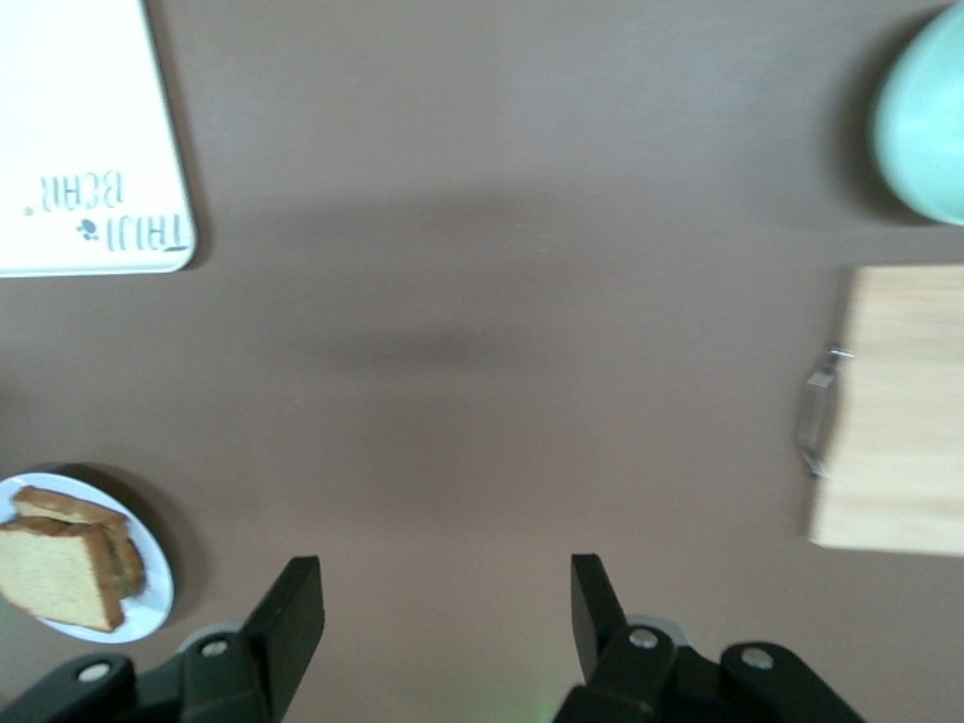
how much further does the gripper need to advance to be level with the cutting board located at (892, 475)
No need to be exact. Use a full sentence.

The along-axis distance from the fingertips to the cutting board located at (892, 475) works out to 28 cm.

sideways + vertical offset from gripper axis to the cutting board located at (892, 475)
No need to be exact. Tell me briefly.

Move the gripper 34 cm right and 6 cm down.

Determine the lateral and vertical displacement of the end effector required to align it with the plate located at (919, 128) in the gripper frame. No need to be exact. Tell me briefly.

Go 29 cm right and 19 cm up.

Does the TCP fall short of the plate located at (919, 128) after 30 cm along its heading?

no

